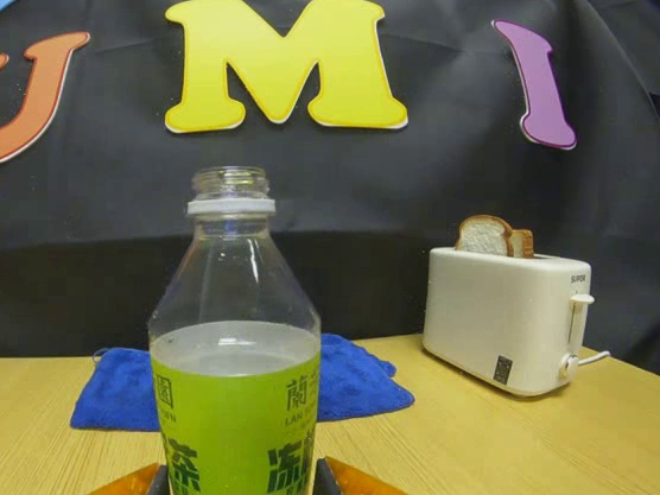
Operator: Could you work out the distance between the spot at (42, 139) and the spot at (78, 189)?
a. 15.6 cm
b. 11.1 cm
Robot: b.
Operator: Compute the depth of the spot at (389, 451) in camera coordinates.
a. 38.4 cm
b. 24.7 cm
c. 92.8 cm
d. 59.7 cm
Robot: b.
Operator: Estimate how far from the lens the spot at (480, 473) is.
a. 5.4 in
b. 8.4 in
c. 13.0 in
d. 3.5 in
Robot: b.
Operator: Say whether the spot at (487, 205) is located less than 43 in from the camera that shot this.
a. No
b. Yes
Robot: b.
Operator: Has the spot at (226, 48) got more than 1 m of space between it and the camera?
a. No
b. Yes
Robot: a.
